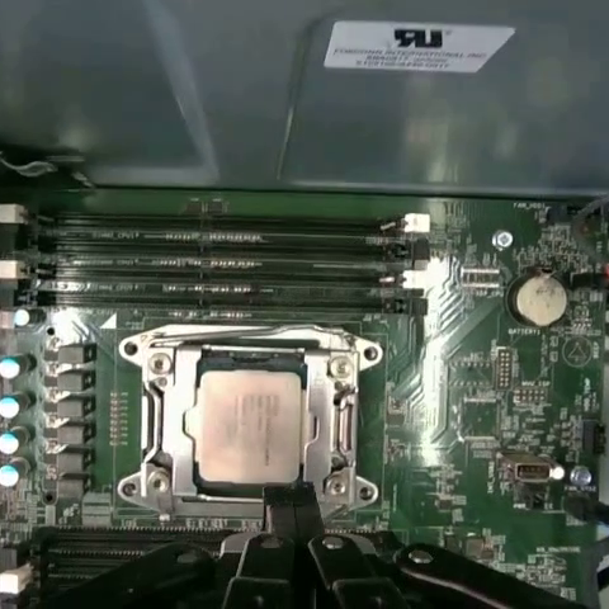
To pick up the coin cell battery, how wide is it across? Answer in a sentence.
The estimated width of the coin cell battery is 0.023 m.
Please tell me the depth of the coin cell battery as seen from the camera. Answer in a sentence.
The estimated depth of the coin cell battery from the camera is 0.195 m.
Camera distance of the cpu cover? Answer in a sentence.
The cpu cover sits 0.193 m from the camera.
